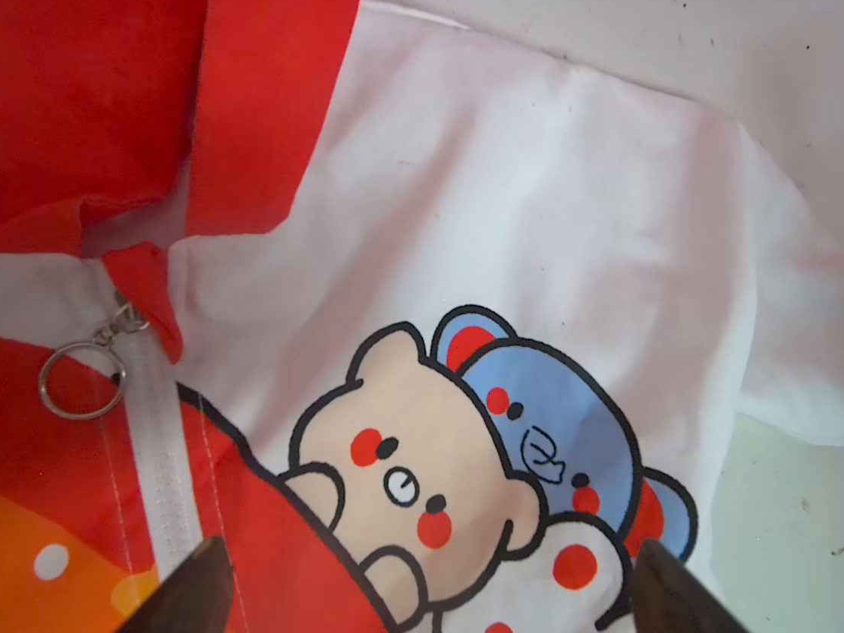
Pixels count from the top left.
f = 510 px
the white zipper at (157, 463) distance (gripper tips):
9.5 centimeters
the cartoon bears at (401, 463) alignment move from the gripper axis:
0.7 centimeters to the left; 4.7 centimeters down
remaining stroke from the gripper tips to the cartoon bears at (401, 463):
7.0 centimeters
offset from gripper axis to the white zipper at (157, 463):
7.8 centimeters to the left; 2.5 centimeters down
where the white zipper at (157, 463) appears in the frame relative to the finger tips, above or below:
above
